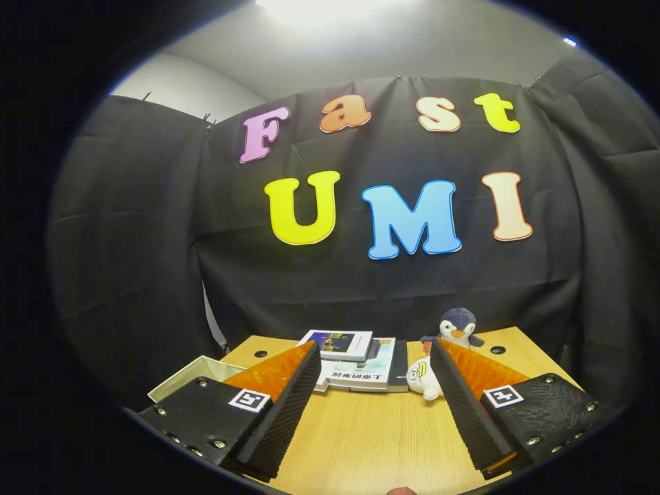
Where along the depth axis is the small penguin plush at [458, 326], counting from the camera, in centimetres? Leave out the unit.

47.9

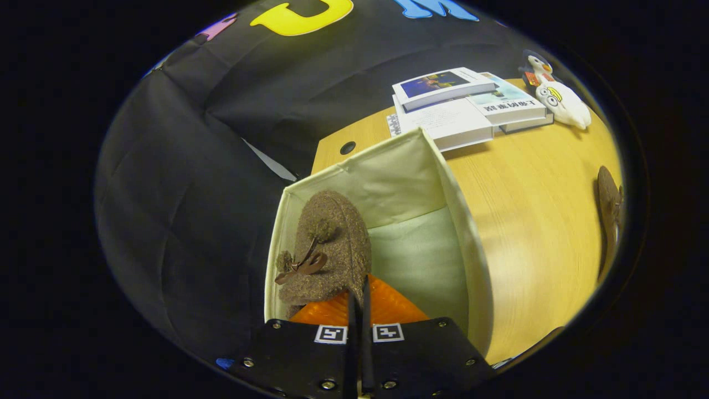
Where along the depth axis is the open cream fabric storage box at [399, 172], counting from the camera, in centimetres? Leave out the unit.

20.4

